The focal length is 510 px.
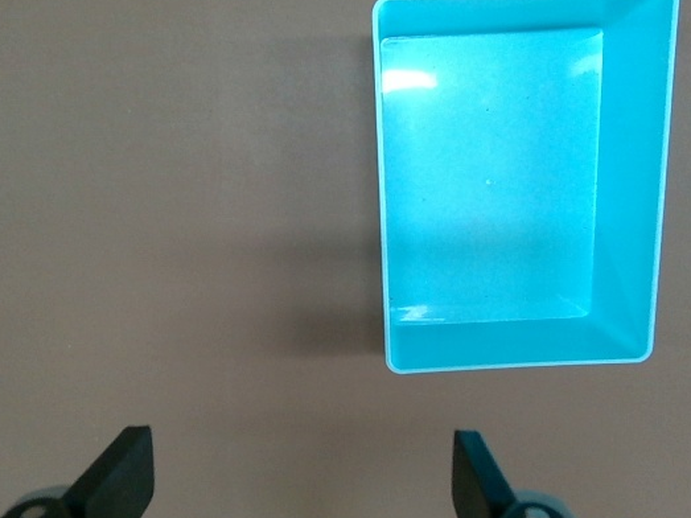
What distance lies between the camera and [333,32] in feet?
1.638

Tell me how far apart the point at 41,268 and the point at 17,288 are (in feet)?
0.121

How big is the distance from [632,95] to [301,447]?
0.495m

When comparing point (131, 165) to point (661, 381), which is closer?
point (131, 165)

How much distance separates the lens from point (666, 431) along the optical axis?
0.580 m

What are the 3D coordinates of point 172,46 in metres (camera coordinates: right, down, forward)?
(-0.172, -0.211, 0.503)

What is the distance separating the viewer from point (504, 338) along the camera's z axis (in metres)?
0.510

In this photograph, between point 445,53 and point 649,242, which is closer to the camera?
point 649,242

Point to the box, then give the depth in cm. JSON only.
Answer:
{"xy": [636, 175], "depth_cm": 46.0}

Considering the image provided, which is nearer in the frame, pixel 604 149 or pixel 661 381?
pixel 604 149

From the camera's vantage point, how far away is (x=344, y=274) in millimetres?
547

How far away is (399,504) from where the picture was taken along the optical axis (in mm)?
601

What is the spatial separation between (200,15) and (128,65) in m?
0.088

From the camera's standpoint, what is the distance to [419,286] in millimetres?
549

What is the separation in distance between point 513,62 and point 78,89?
437mm

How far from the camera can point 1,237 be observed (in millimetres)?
542

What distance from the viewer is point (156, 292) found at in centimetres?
55.3

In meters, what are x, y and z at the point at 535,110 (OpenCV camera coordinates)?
(0.191, -0.149, 0.512)
